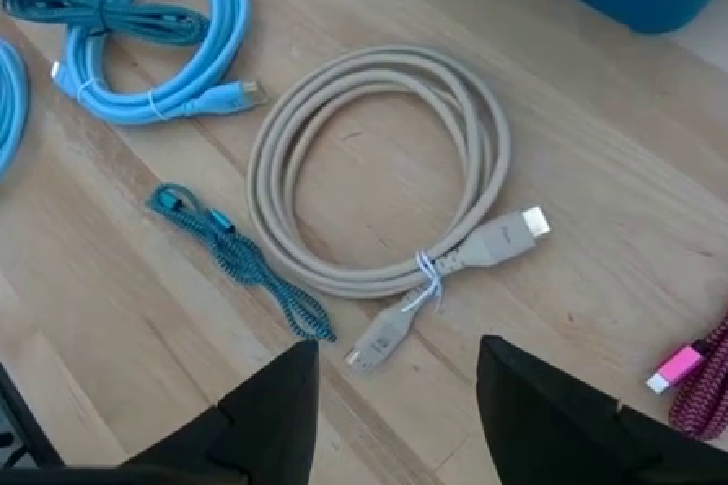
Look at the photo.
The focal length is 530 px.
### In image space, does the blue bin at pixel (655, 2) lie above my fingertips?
Yes.

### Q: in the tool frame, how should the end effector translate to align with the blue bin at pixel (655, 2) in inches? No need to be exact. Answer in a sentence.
Aiming the tool tip at the blue bin at pixel (655, 2) without moving forward requires 5 inches to the right and 3 inches up.

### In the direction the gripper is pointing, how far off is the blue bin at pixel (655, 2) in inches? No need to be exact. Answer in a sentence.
The axial distance from the jaws to the blue bin at pixel (655, 2) is 6 inches.

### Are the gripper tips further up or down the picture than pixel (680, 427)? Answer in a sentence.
In the picture, the gripper tips appear further up.

